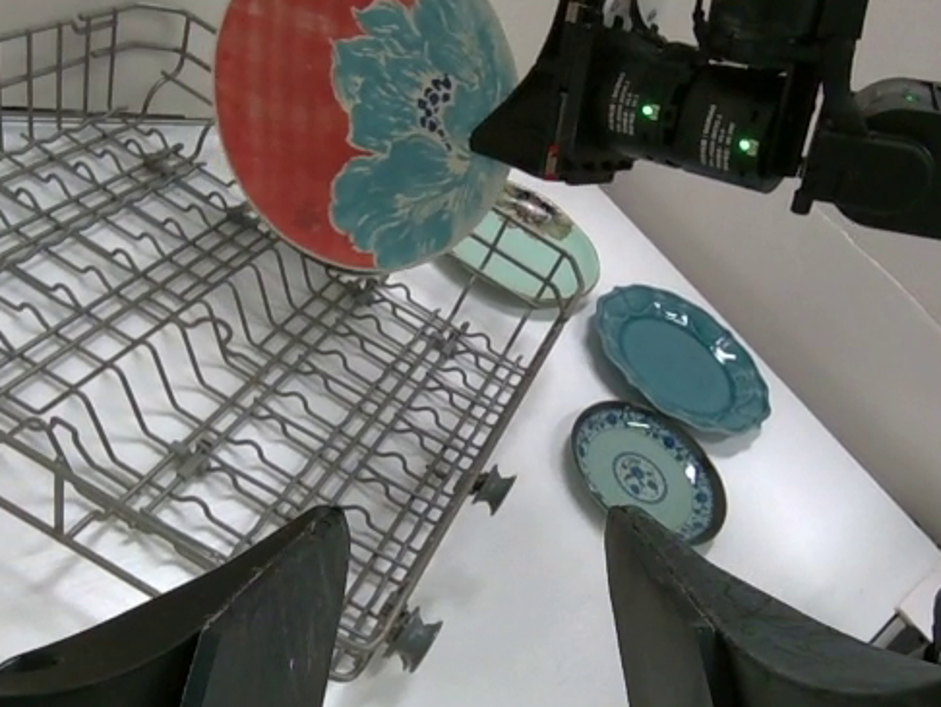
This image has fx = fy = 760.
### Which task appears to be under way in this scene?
Loading or unloading dishes

### Is the red-and-teal floral plate at (364,105) found on the right side of the jaws from the camera's view? Yes or no?
no

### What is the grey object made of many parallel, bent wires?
A dish rack

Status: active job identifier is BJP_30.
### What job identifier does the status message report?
The reported job identifier is BJP_30.

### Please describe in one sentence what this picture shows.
A black robotic arm holds a decorated plate above a grey wire dish rack, with further plates resting on a white surface beside it.

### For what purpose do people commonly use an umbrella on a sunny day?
People commonly use an umbrella on a sunny day to provide shade from the sun.

